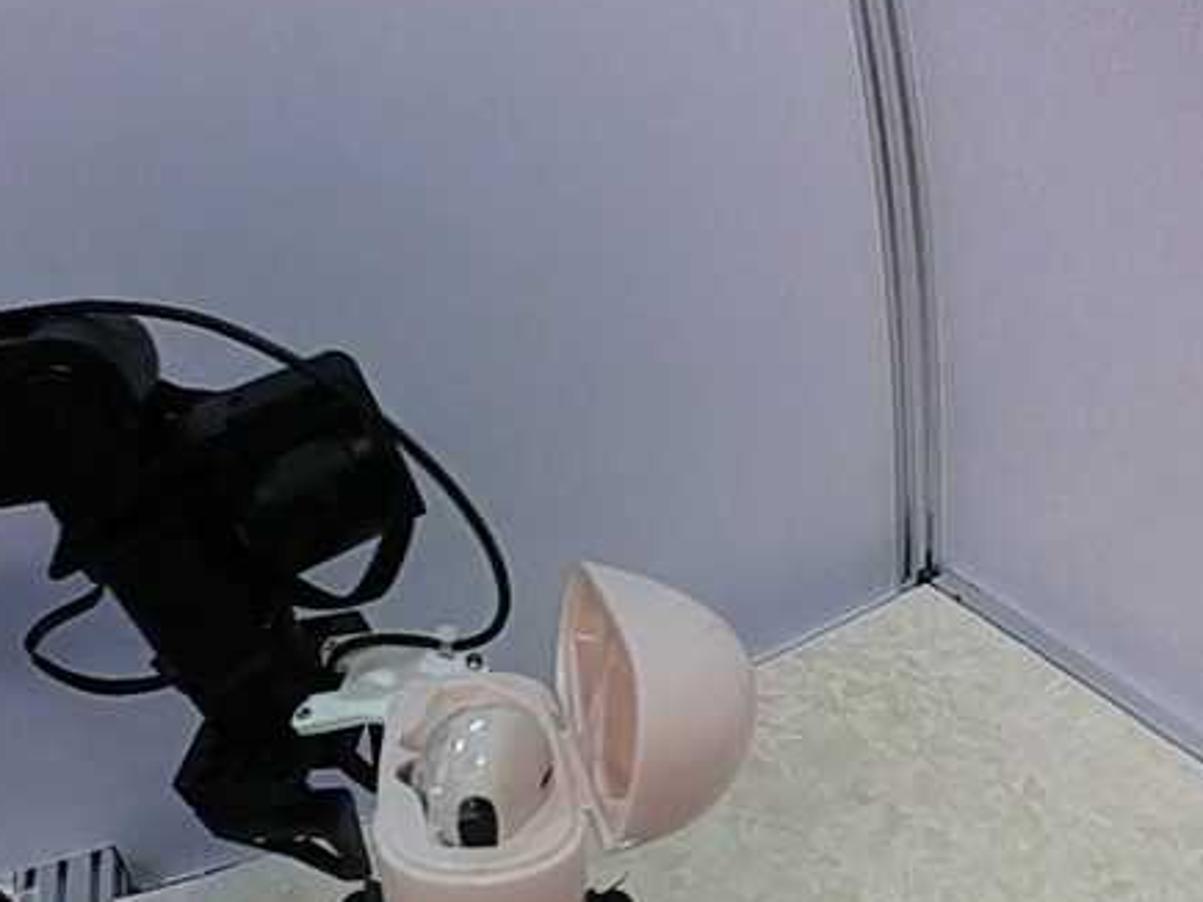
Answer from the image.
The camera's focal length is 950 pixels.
What's the depth to the earbud at (485,767) (cm)?
about 8.5 cm
What's the depth to the charging case at (645,720) (cm)?
about 8.0 cm
In the real world, how wide is the earbud at (485,767) (cm)?
about 1.4 cm
